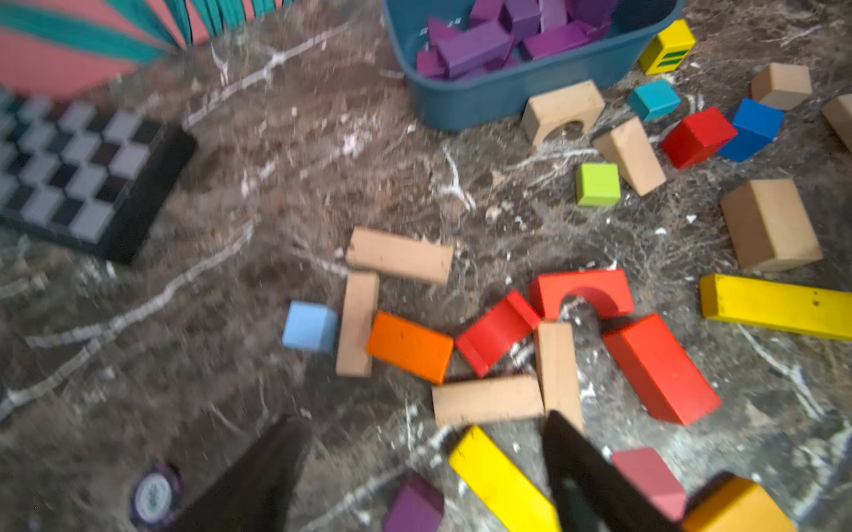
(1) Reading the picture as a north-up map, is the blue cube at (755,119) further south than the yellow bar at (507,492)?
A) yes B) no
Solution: B) no
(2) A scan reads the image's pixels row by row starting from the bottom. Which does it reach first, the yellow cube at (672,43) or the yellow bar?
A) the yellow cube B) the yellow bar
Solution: B) the yellow bar
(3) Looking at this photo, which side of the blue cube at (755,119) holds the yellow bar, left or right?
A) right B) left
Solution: B) left
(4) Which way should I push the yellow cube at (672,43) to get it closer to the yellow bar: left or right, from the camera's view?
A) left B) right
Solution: A) left
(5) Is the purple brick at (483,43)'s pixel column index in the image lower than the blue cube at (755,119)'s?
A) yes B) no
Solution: A) yes
